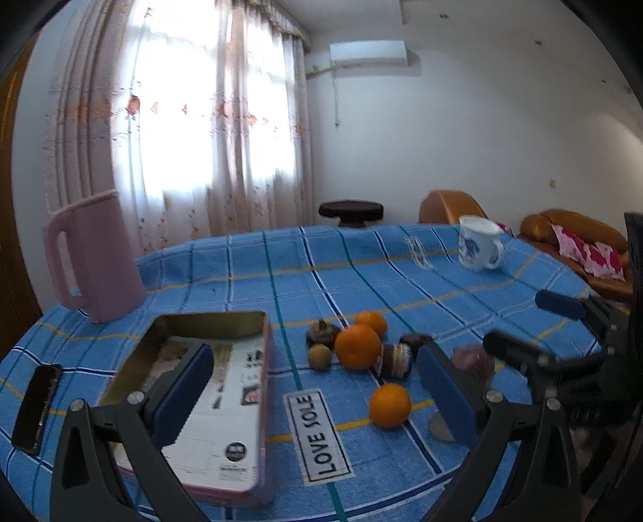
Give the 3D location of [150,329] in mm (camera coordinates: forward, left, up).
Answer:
(238, 193, -65)

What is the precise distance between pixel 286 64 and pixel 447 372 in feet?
8.559

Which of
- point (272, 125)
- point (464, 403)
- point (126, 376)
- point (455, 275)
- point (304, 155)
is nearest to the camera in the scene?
point (464, 403)

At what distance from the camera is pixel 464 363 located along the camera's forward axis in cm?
17.9

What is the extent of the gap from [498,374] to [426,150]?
2517 mm

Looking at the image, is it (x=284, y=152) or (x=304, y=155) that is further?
(x=304, y=155)

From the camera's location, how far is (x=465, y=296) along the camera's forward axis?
348 millimetres

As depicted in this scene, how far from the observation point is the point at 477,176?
1982 mm

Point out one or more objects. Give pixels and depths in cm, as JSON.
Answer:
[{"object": "blue checked tablecloth", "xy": [502, 289], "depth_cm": 36.2}, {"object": "large orange", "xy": [358, 346], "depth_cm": 22.7}, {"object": "pink tin", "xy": [209, 398], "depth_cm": 20.3}]

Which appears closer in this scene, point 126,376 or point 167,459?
point 167,459

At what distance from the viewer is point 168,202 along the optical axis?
1068mm

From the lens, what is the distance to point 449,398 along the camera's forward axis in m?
0.074

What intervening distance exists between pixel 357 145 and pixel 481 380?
2.607 m

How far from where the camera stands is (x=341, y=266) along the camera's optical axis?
1.535 feet

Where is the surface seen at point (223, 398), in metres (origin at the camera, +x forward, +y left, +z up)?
(0.203, 0.087, -0.119)

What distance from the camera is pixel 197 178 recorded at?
1.180 m

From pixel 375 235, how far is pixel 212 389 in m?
0.418

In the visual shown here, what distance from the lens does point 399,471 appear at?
0.432 ft
